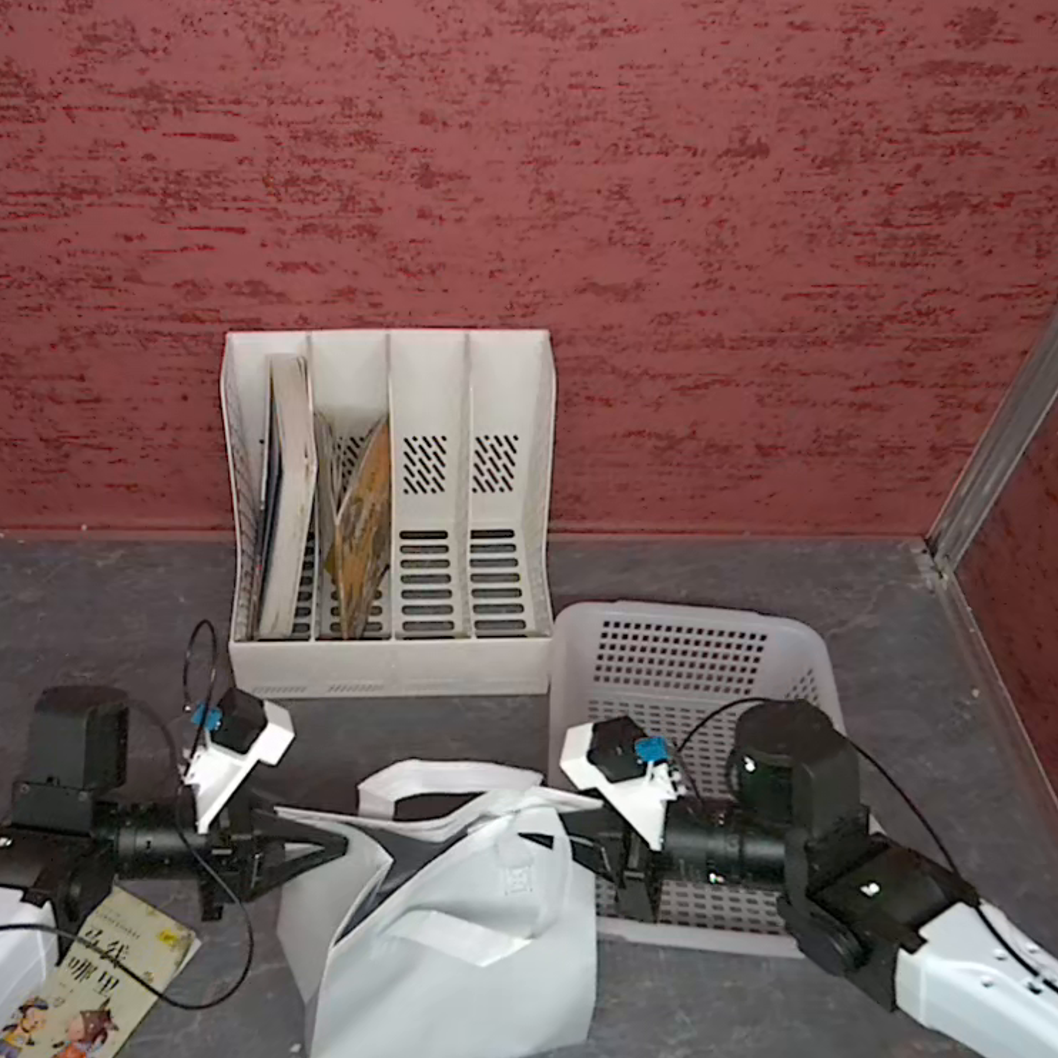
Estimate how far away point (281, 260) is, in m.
0.988
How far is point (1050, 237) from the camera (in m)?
0.973
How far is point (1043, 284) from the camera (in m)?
1.012
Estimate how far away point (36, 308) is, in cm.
103.0
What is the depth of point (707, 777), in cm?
66.8
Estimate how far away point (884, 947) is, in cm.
56.1
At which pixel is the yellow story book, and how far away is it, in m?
(355, 471), 0.970 m
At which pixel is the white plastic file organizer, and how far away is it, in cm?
(388, 492), 103.8 cm
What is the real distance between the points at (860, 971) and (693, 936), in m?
0.235
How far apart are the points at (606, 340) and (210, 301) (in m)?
0.402
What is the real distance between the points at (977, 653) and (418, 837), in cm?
82.5
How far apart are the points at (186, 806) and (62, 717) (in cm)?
10.7
